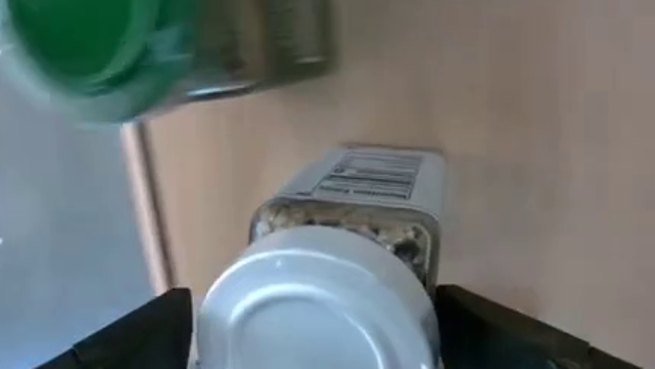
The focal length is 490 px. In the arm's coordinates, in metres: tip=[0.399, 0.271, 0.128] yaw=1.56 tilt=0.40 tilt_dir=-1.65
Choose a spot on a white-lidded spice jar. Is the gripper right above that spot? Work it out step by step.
White-lidded spice jar: at (313, 346)
Spot straight below the gripper: (317, 307)
Offset right in the image ≈ 0.008 m
Offset up in the image ≈ 0.006 m, ignoring height (the point only appears below the landing spot because of the viewpoint)
Image right, in the arm's axes = (cos(yaw), sin(yaw)) = (cos(1.56), sin(1.56)) = (0.011, 1.000)
Image up, in the arm's axes = (-sin(yaw), cos(yaw)) = (-1.000, 0.011)
Move = offset right · image right + offset up · image up = 0.008 · (0.011, 1.000) + 0.006 · (-1.000, 0.011) = (-0.006, 0.008) m
New position = tip + move = (0.399, 0.271) + (-0.006, 0.008) = (0.393, 0.279) m
Length of the move = √((-0.006)² + 0.008²) = 0.010 m
Lined up (within 0.02 m)? 0.010 < 0.02, so yes
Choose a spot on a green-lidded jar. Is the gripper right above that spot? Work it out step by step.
Green-lidded jar: at (87, 12)
Spot straight below the gripper: (317, 307)
Offset right in the image ≈ -0.030 m
Offset up in the image ≈ 0.060 m
Image right, in the arm's axes = (cos(yaw), sin(yaw)) = (cos(1.56), sin(1.56)) = (0.011, 1.000)
Image up, in the arm's axes = (-sin(yaw), cos(yaw)) = (-1.000, 0.011)
Move = offset right · image right + offset up · image up = -0.030 · (0.011, 1.000) + 0.060 · (-1.000, 0.011) = (-0.060, -0.029) m
New position = tip + move = (0.399, 0.271) + (-0.060, -0.029) = (0.339, 0.242) m
Length of the move = √((-0.060)² + (-0.029)²) = 0.067 m
Lined up (within 0.02 m)? 0.067 ≥ 0.02, so no
